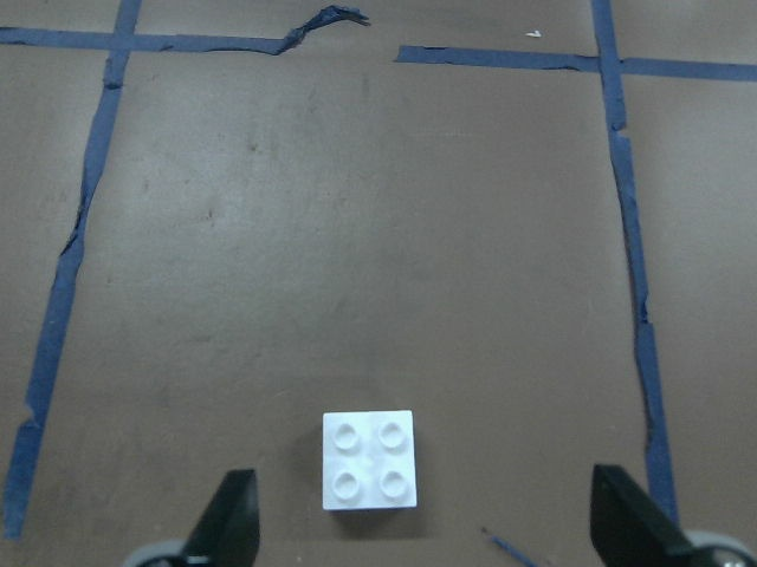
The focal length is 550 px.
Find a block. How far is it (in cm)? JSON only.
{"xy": [369, 445], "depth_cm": 18.8}
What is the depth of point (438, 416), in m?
0.212
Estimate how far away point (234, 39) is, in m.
0.269
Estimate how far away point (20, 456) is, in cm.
20.4
